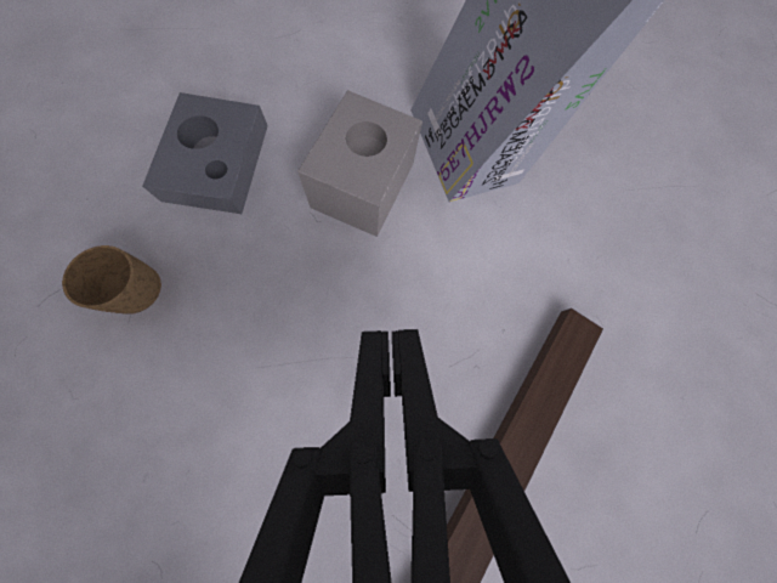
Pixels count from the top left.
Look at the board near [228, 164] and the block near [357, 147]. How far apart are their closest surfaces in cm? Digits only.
4.3

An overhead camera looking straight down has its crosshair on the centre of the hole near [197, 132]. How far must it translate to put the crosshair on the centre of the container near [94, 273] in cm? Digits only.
10.5

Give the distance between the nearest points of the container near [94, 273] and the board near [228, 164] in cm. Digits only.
4.3

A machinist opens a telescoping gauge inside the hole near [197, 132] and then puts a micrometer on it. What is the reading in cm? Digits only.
2.6

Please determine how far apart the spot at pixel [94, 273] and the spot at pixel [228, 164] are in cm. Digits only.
10.0

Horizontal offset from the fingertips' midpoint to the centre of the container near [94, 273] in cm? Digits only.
15.8

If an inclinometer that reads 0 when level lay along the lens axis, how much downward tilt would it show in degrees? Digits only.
75

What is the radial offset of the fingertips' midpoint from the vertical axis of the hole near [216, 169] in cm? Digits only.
15.4

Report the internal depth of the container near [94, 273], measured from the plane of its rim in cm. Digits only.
2.1

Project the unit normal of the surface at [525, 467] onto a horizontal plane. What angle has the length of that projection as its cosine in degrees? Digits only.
90

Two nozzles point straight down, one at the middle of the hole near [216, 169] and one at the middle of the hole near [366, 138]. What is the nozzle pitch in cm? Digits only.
9.4

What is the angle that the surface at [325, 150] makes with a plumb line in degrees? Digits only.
90

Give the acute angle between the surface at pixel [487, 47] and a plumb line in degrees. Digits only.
19

